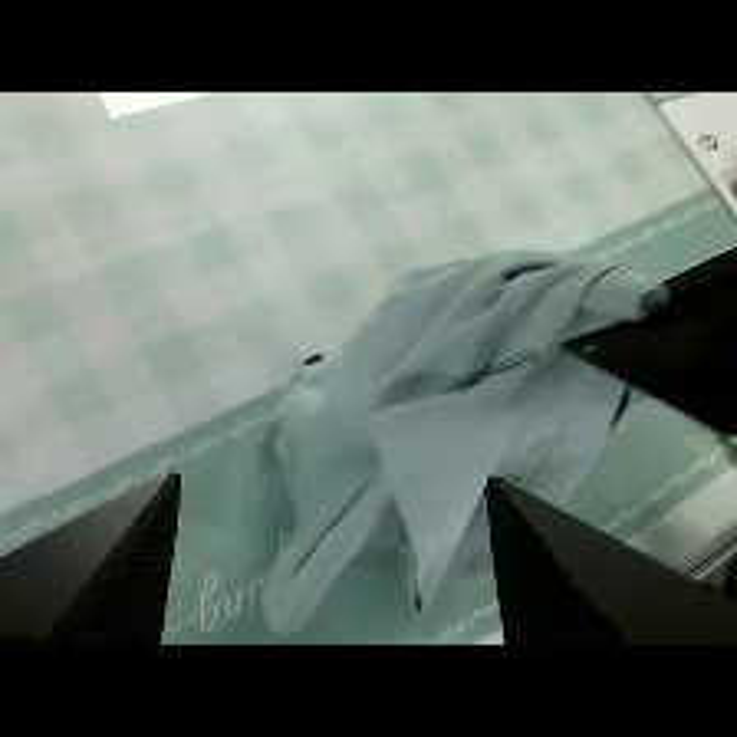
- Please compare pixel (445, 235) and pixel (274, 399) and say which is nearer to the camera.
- Pixel (274, 399) sits closer.
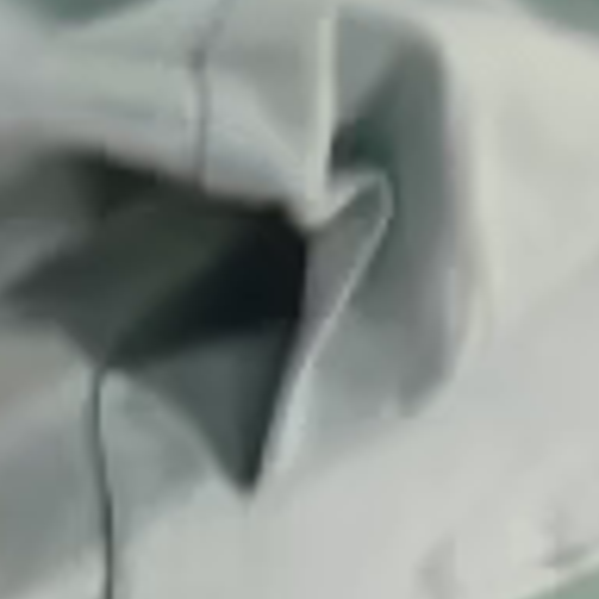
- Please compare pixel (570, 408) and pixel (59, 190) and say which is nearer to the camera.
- Pixel (59, 190) sits closer.
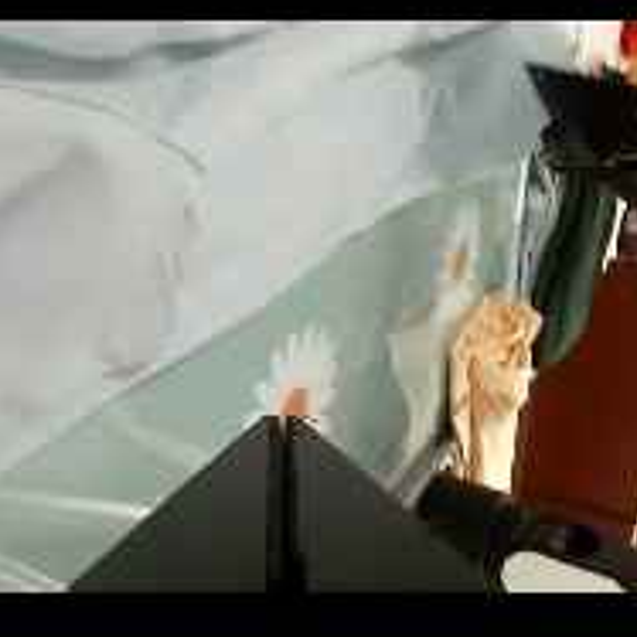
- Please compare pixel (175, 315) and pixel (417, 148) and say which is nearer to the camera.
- Pixel (175, 315) sits closer.
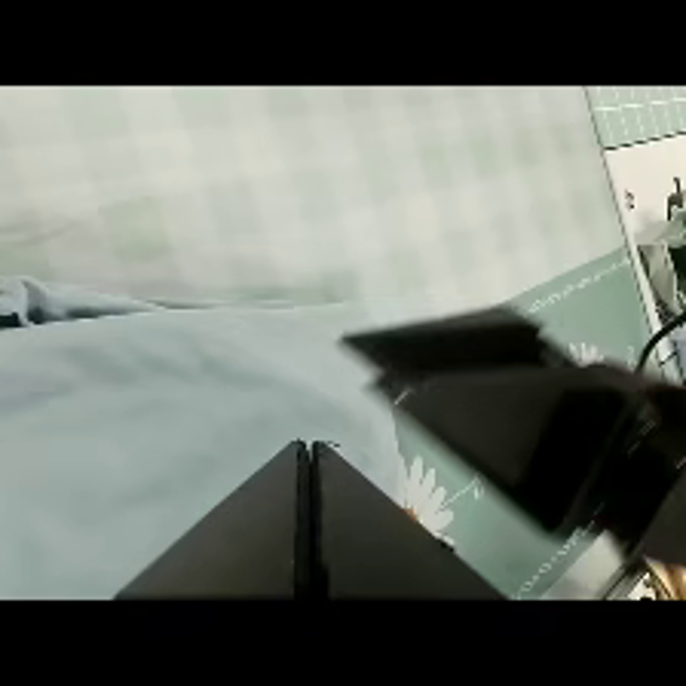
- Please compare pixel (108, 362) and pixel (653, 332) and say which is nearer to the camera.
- Pixel (108, 362) sits closer.
